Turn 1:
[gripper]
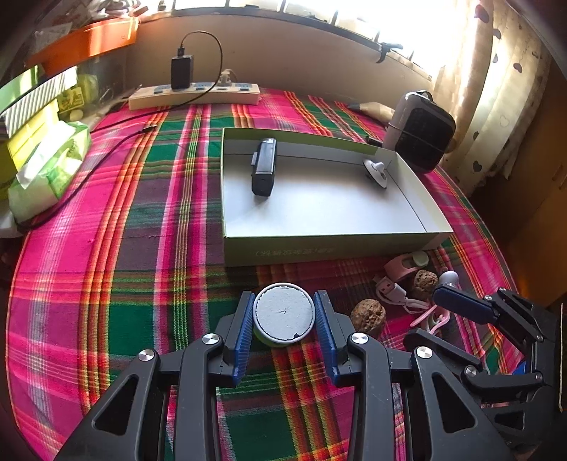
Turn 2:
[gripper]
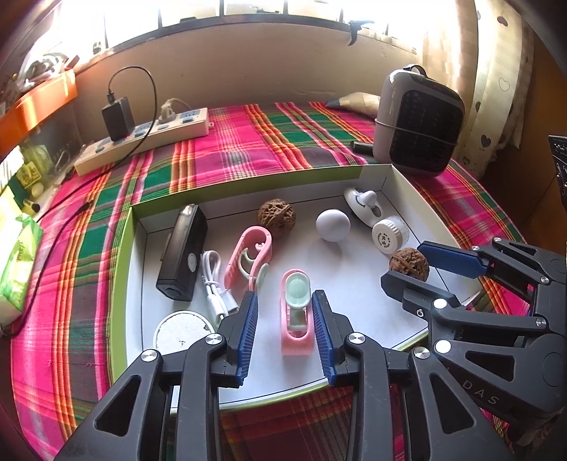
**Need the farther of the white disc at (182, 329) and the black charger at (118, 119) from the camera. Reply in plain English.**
The farther one is the black charger.

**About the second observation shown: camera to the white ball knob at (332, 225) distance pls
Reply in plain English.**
About 15cm from the camera.

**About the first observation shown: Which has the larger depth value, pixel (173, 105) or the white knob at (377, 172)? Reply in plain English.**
Probably pixel (173, 105).

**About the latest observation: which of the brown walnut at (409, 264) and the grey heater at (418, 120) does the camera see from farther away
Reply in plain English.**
The grey heater is further.

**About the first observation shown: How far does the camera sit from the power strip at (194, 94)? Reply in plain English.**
Looks like 30cm.

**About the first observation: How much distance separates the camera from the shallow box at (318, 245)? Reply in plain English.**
Looks like 15cm.

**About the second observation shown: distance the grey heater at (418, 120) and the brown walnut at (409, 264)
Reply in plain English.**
About 17cm apart.

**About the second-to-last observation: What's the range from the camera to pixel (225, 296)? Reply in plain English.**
I'd say 14cm.

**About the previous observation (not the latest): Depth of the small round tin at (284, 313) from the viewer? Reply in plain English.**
Somewhere near 10cm.

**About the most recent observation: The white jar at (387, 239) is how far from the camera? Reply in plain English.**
Maybe 15cm.

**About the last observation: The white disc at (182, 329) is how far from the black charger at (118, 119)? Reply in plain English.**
About 33cm apart.

